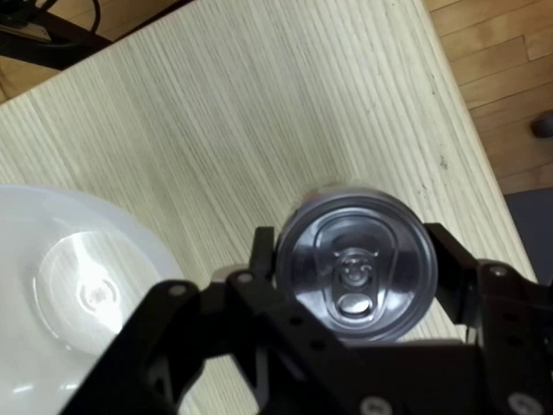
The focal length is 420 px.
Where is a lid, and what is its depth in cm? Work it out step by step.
Location: (355, 263)
Endpoints: (296, 211), (425, 313)
Apparent size = √((425 − 296)² + (313 − 211)²) = 164 px
Real size ≈ 5.7 cm
Distance = focal length × real size ÷ apparent size = 420 × 5.7 ÷ 164 = 14.6 cm
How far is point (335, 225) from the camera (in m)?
0.148
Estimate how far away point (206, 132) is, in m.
0.307
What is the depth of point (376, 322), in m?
0.150
